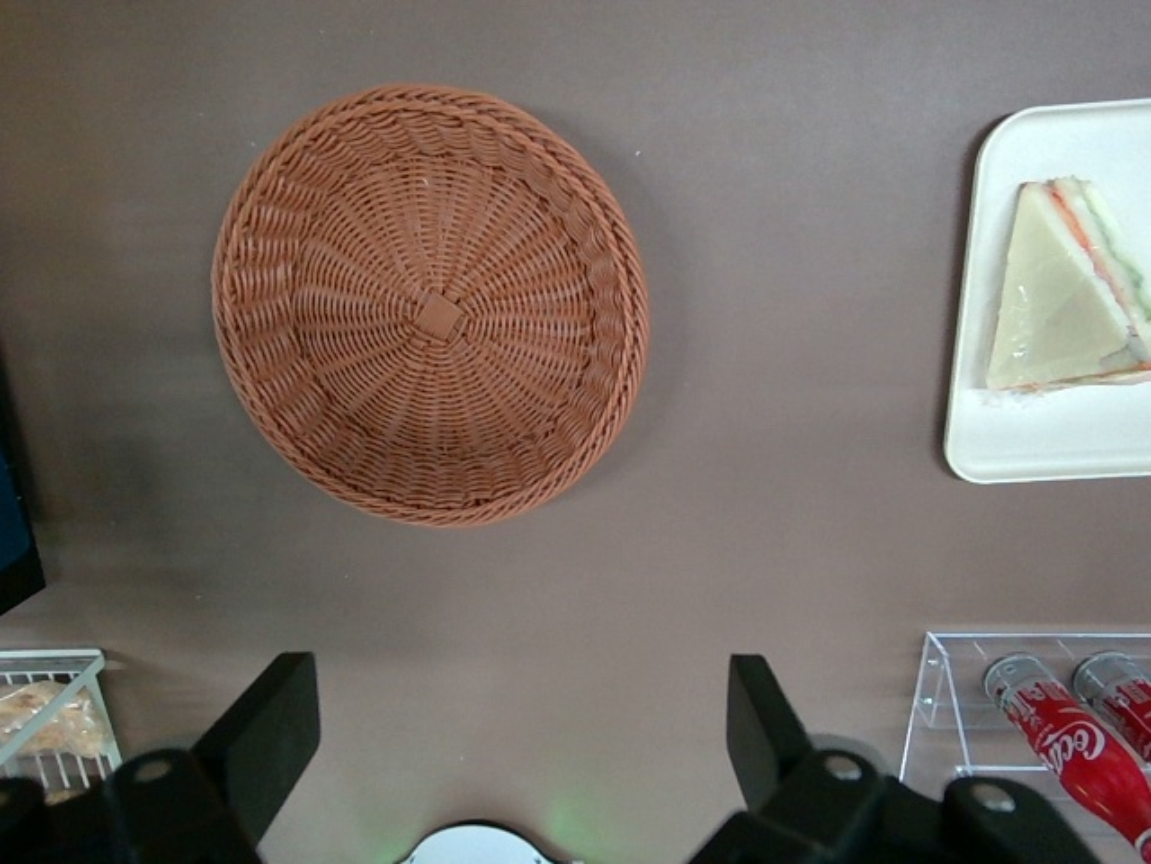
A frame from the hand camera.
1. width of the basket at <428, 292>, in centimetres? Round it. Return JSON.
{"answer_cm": 29}
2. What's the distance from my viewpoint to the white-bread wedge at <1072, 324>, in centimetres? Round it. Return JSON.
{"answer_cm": 44}
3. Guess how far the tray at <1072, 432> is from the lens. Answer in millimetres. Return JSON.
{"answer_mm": 529}
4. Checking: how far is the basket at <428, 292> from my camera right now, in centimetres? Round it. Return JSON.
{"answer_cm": 50}
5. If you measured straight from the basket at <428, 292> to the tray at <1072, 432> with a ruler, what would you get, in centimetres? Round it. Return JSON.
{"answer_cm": 49}
